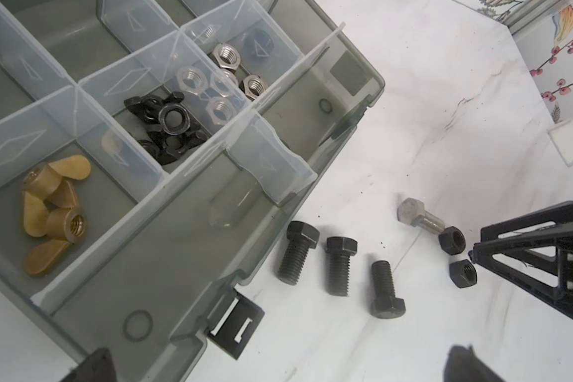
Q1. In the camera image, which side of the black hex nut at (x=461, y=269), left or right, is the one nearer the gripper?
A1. left

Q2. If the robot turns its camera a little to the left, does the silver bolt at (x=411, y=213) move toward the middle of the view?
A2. no

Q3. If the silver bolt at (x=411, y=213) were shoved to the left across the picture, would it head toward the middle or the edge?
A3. the middle

